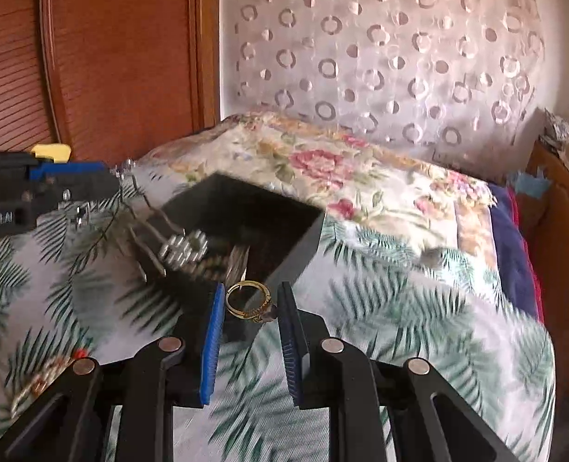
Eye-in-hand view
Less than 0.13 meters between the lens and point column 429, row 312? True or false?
False.
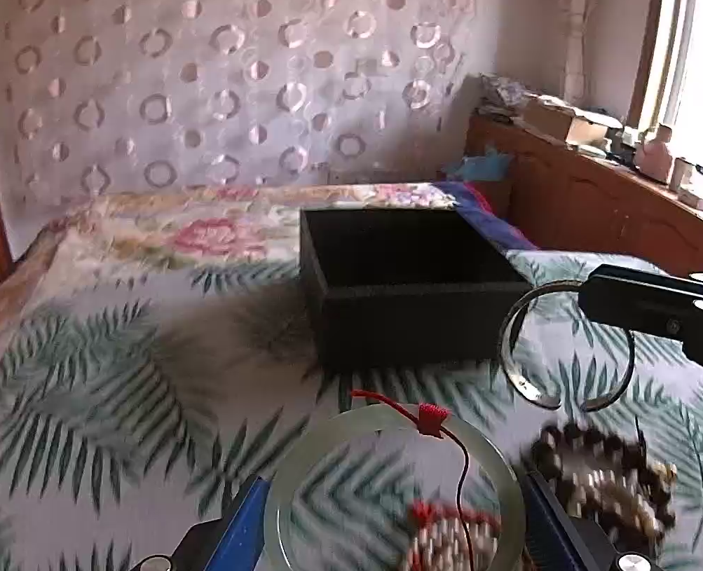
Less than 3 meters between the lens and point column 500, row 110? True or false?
True.
